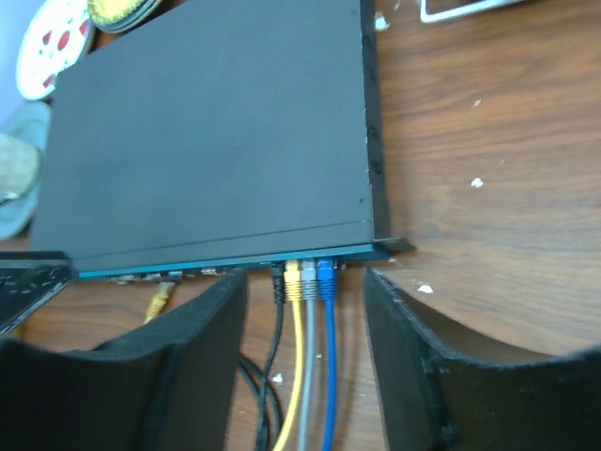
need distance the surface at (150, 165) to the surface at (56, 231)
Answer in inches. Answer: About 6.4 in apart.
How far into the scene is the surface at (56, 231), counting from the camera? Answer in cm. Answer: Estimated at 42.7 cm.
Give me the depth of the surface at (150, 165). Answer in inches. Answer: Close to 14.4 in.
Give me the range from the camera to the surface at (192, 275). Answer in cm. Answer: I'd estimate 33.6 cm.
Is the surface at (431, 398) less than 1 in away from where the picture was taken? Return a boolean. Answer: False
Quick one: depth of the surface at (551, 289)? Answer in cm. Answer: The camera is 22.4 cm from the surface at (551, 289).
